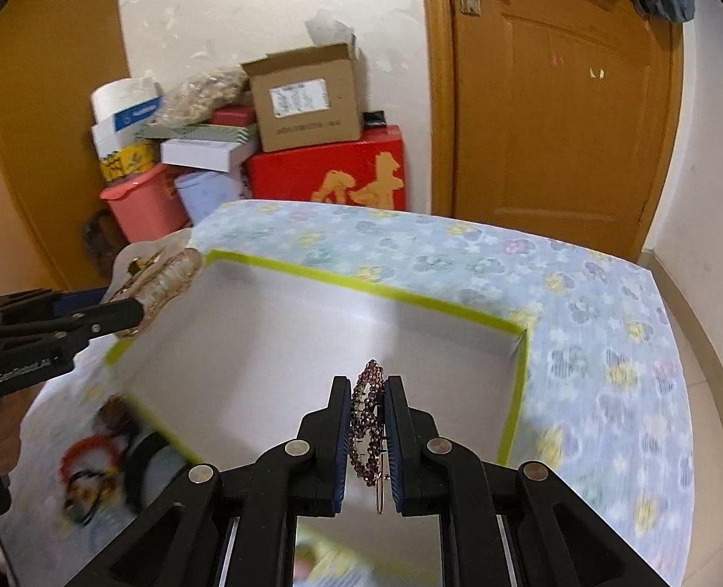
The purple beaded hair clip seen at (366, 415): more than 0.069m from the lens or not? yes
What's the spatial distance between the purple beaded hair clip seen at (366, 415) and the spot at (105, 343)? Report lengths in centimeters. Roughly 30.5cm.
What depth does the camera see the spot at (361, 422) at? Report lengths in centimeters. Somewhere near 10.6cm.
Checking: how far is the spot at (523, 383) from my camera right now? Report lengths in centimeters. I'd estimate 14.8cm.
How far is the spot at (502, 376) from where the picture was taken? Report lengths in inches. Close to 7.1in.
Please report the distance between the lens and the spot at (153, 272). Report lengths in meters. Approximately 0.181m.
